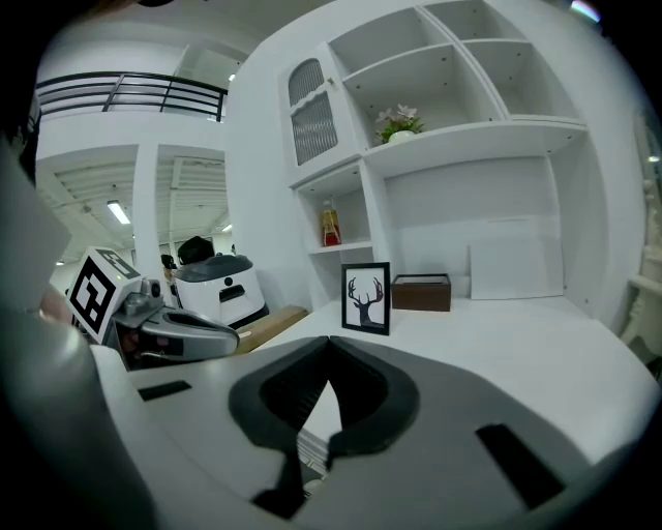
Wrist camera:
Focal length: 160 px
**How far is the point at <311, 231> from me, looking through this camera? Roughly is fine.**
0.61 m

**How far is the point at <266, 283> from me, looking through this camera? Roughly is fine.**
1.27 m

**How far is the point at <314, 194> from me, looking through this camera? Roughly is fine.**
0.62 m

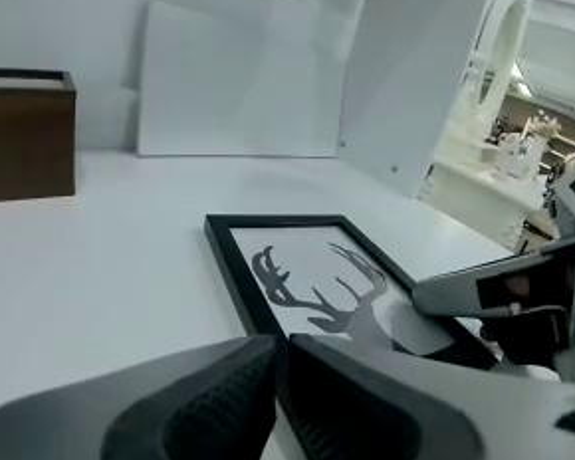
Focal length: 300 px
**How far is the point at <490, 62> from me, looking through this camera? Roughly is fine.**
1.13 m

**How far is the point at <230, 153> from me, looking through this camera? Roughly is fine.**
0.44 m

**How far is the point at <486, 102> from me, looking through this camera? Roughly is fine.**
1.30 m

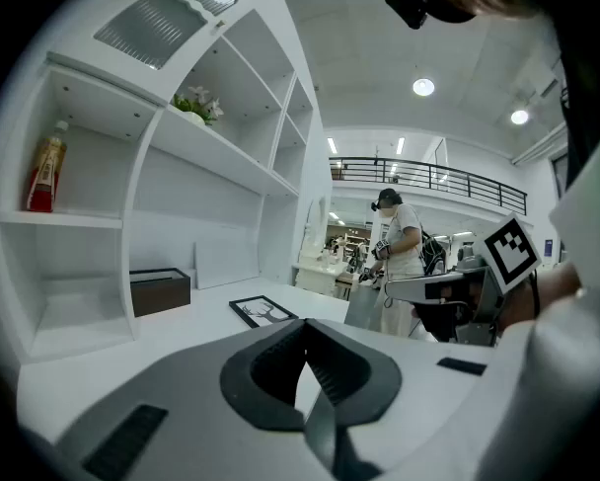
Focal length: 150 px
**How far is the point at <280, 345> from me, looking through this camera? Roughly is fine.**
0.07 m

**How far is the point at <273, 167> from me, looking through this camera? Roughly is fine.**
0.87 m

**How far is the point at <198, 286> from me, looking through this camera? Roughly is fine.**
0.53 m

